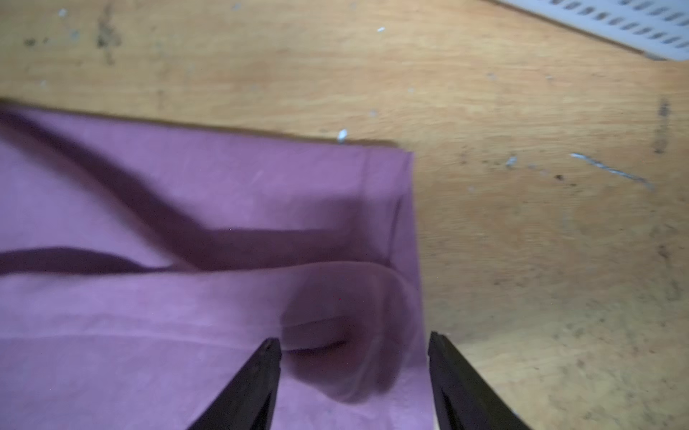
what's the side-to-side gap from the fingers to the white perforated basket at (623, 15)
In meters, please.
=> right: 0.172
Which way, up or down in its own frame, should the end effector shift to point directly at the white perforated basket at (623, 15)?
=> up
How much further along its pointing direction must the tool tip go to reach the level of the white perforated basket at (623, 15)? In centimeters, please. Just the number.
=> 12.6
